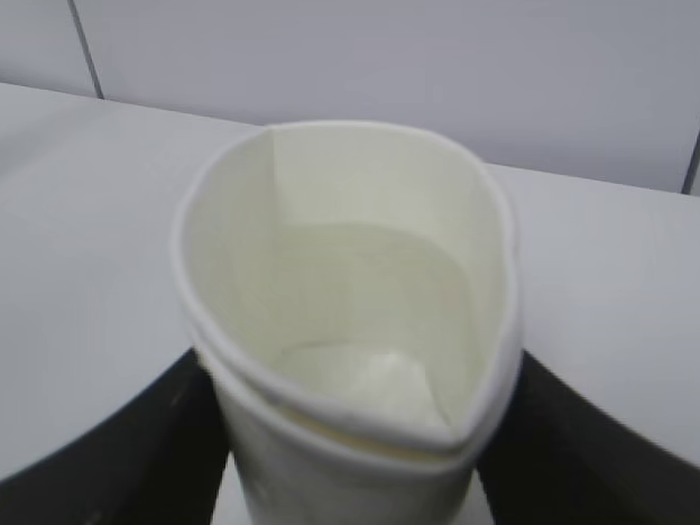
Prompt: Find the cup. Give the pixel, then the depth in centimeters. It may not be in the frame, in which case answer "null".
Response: <353, 310>, 16.4 cm

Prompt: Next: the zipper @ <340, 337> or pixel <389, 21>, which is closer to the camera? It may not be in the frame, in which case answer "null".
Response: null

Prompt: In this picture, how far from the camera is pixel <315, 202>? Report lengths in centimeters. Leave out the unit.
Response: 13.6

